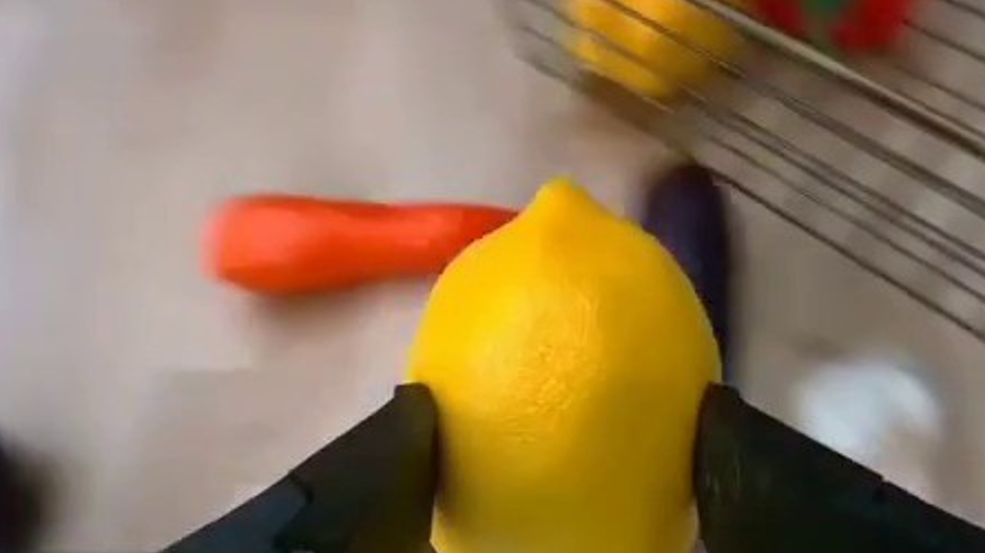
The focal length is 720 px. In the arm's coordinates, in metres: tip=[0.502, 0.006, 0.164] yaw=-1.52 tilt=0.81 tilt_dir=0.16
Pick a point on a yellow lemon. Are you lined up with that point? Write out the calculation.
Yellow lemon: at (565, 405)
Going straight down, the gripper lands at: (573, 414)
Gap right in the image ≈ -0.001 m
Gap up in the image ≈ -0.003 m
Image right, in the arm's axes = (cos(yaw), sin(yaw)) = (cos(-1.52), sin(-1.52)) = (0.051, -0.999)
Image up, in the arm's axes = (-sin(yaw), cos(yaw)) = (0.999, 0.051)
Move = gap right * image right + gap up * image up = -0.001 * (0.051, -0.999) + (-0.003) * (0.999, 0.051) = (-0.003, 0.001) m
New position = tip + move = (0.502, 0.006) + (-0.003, 0.001) = (0.499, 0.007) m
Distance to move = sqrt((-0.003)^2 + 0.001^2) = 0.003 m
Lined up (within 0.02 m)? 0.003 < 0.02, so yes
